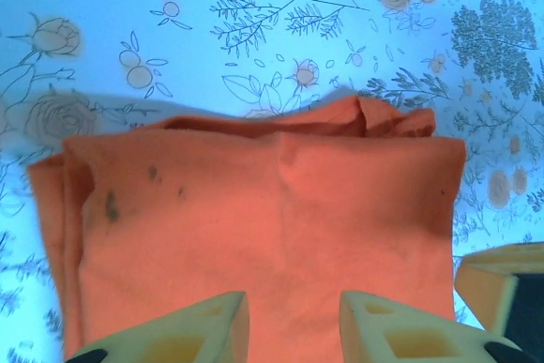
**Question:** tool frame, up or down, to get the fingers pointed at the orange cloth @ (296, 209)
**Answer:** Shift down.

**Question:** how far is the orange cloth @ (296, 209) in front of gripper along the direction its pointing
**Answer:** About 11.3 cm along the axis.

